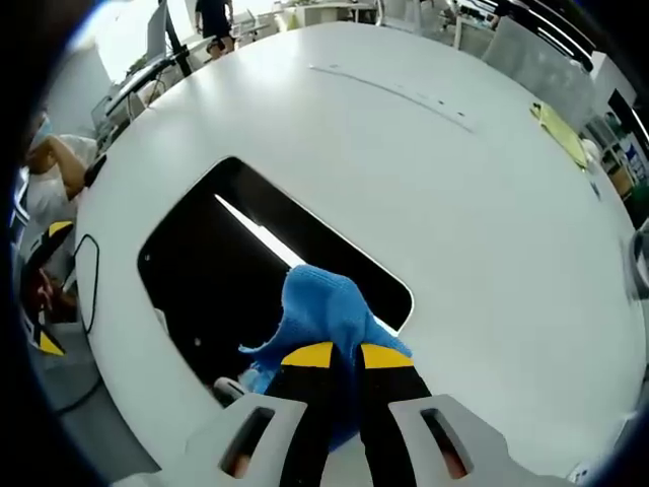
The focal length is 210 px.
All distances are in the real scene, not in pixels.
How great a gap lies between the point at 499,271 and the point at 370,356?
0.141 metres

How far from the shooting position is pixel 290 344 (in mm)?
110

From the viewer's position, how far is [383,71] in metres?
0.274

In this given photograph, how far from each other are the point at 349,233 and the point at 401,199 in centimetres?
5.5

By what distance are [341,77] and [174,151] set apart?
276mm

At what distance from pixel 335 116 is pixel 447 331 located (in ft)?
0.807

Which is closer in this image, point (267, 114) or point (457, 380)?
point (457, 380)

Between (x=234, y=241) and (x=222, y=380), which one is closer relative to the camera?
(x=222, y=380)

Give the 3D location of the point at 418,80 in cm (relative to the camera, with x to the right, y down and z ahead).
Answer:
(13.9, -28.7, 26.4)

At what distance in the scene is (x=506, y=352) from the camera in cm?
12.2

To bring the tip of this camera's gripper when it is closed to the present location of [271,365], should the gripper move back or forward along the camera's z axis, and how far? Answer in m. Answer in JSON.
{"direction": "back", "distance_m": 0.017}

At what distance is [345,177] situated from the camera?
0.183 m

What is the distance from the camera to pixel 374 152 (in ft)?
0.634

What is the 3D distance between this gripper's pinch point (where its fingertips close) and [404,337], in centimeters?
3.6

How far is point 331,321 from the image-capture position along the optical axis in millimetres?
113

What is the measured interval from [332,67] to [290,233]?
1.102 ft

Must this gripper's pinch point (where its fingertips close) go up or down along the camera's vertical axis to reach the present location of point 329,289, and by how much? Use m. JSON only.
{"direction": "up", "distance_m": 0.032}

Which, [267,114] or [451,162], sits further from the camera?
[267,114]

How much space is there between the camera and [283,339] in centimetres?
11.1

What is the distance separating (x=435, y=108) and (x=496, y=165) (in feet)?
0.385

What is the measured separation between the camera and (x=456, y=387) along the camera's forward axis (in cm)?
11.8

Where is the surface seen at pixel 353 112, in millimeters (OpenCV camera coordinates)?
(20, -164, 220)

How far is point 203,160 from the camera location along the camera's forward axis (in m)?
0.202

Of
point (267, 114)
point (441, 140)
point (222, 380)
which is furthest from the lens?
point (267, 114)

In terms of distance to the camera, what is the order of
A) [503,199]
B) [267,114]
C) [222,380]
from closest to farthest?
[222,380]
[503,199]
[267,114]

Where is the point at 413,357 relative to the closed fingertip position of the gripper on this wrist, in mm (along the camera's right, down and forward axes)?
(42, 21, 1)

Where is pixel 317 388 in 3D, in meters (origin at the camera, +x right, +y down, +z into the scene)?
(-0.007, 0.052, 0.068)
